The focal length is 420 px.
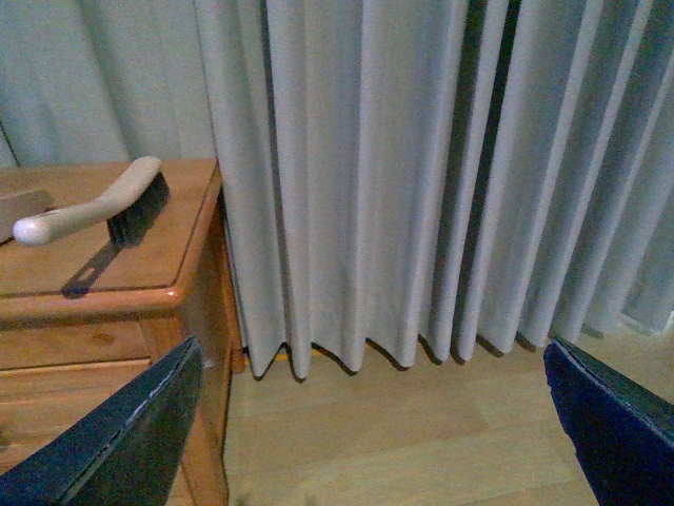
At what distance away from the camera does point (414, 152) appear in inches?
30.17

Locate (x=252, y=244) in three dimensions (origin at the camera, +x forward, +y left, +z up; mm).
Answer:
(810, 165, 27)

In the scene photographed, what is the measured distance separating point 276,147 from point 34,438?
0.543m

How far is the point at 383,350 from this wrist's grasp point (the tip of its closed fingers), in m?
0.999

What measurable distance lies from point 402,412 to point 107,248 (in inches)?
27.05

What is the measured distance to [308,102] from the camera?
708 mm

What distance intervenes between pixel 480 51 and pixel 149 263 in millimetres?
575

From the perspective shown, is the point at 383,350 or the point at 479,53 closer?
the point at 479,53

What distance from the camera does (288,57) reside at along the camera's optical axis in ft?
2.097

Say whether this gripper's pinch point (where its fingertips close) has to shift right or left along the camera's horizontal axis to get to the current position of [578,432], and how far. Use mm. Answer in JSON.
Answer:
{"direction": "right", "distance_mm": 43}

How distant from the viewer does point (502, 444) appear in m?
0.841

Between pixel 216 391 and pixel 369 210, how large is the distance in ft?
1.349

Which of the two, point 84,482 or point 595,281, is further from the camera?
point 595,281

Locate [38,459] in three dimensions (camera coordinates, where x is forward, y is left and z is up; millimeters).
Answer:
(64, 46, -31)

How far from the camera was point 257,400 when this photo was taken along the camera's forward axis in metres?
0.934

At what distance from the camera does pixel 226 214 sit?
29.95 inches

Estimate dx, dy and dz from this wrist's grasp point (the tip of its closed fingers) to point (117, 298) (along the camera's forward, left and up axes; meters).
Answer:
(0.307, 0.223, -0.017)

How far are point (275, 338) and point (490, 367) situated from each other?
52.7cm

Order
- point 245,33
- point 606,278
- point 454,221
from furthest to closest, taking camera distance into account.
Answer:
1. point 606,278
2. point 454,221
3. point 245,33

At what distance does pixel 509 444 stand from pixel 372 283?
427 mm

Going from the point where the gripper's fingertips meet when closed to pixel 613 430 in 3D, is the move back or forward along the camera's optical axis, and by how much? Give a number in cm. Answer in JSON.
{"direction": "back", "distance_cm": 2.2}

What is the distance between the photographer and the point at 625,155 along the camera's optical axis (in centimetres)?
78.8

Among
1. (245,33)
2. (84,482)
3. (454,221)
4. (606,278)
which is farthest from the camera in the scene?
(606,278)

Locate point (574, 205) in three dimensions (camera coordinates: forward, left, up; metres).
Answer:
(0.834, -0.474, 0.106)

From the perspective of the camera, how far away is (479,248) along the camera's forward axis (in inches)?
33.73

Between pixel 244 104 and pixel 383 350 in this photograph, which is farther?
pixel 383 350

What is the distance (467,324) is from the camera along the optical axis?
959 millimetres
